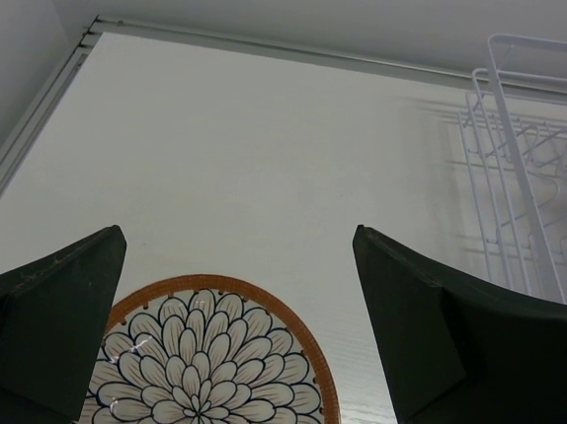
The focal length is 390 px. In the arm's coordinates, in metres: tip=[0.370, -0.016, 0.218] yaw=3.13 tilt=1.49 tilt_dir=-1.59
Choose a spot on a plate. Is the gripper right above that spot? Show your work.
Plate: at (202, 349)
Spot straight below the gripper: (229, 354)
Gap right in the picture ~ -0.023 m
Gap up in the picture ~ 0.003 m
Picture right, in the arm's axes = (cos(yaw), sin(yaw)) = (cos(3.13), sin(3.13)) = (-1.000, 0.012)
Picture up, in the arm's axes = (-sin(yaw), cos(yaw)) = (-0.012, -1.000)
Move = gap right * picture right + gap up * picture up = -0.023 * (-1.000, 0.012) + 0.003 * (-0.012, -1.000) = (0.023, -0.003) m
Goal = tip + move = (0.370, -0.016) + (0.023, -0.003) = (0.393, -0.019) m
Distance to move = sqrt(0.023**2 + (-0.003)**2) = 0.023 m
Lined up (within 0.02 m)? 0.023 >= 0.02, so no
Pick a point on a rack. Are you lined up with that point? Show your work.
Rack: at (530, 196)
Spot straight below the gripper: (229, 354)
Gap right in the picture ~ 0.228 m
Gap up in the picture ~ 0.094 m
Picture right, in the arm's axes = (cos(yaw), sin(yaw)) = (cos(3.13), sin(3.13)) = (-1.000, 0.012)
Picture up, in the arm's axes = (-sin(yaw), cos(yaw)) = (-0.012, -1.000)
Move = gap right * picture right + gap up * picture up = 0.228 * (-1.000, 0.012) + 0.094 * (-0.012, -1.000) = (-0.229, -0.091) m
Goal = tip + move = (0.370, -0.016) + (-0.229, -0.091) = (0.141, -0.107) m
Distance to move = sqrt((-0.229)**2 + (-0.091)**2) = 0.246 m
Lined up (within 0.02 m)? 0.246 >= 0.02, so no
